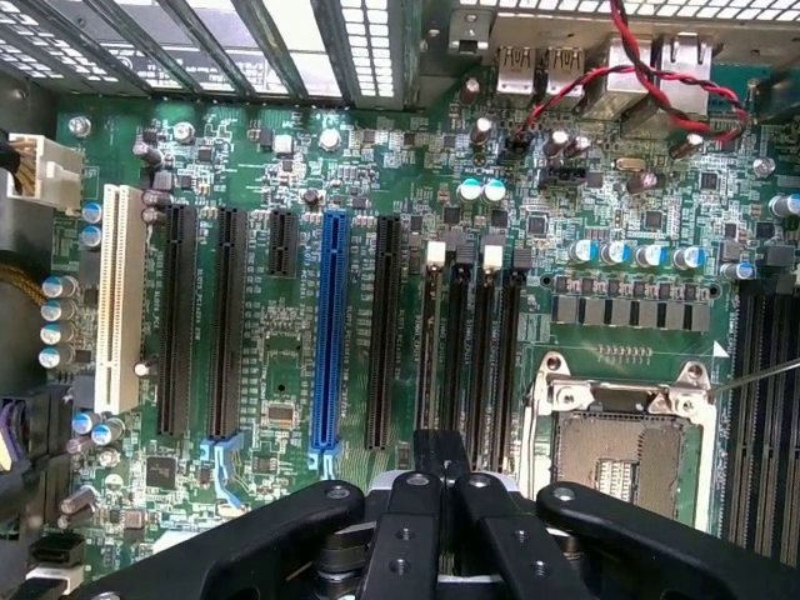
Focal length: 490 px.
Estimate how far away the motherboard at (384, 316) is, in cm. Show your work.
Physical size ≈ 26.6 cm
Edge pixels: (70, 338), (735, 293)
Size in the image = √((735 − 70)² + (338 − 293)²) = 667 px
Distance from the camera = focal length × physical size / size in the image = 490 × 26.6 / 667 = 19.5 cm
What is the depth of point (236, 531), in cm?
8.8
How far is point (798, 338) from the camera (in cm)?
18.9
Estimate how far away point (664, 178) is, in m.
0.191
